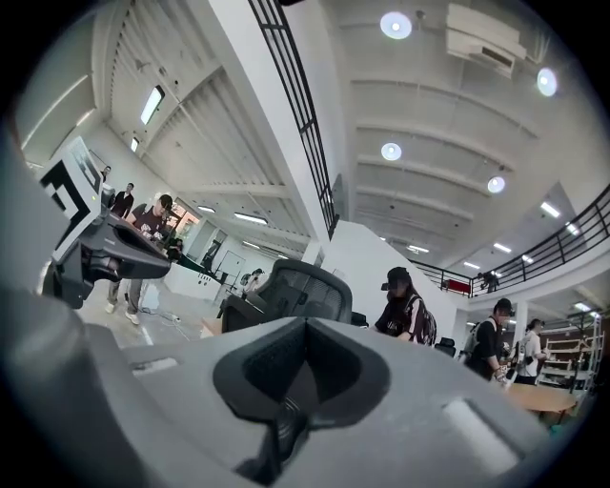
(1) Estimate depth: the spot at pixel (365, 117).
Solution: 10.4 ft
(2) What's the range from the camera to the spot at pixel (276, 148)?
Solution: 4.2 ft
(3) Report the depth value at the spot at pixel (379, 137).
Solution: 11.7 ft
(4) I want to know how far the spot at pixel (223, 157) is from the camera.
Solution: 6.5 ft
